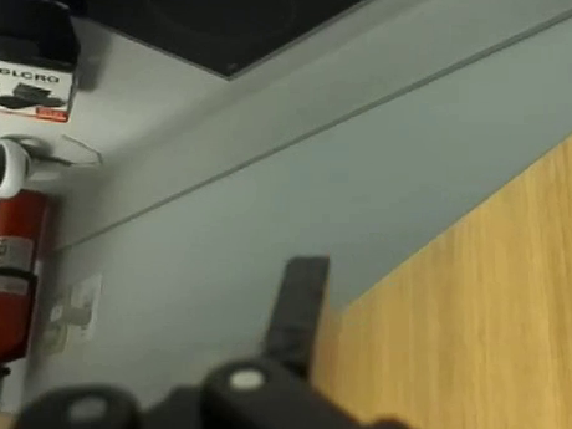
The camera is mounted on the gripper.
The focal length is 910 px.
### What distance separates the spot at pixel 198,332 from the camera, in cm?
133.1 centimeters, roughly.

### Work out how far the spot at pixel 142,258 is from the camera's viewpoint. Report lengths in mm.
About 1489 millimeters.

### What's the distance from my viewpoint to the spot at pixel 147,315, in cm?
It's about 144.6 centimeters away.

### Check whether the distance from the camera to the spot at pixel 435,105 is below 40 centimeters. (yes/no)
no

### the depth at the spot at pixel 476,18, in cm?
102.1 centimeters from the camera.

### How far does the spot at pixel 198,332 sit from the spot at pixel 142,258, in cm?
They're about 21.3 centimeters apart.

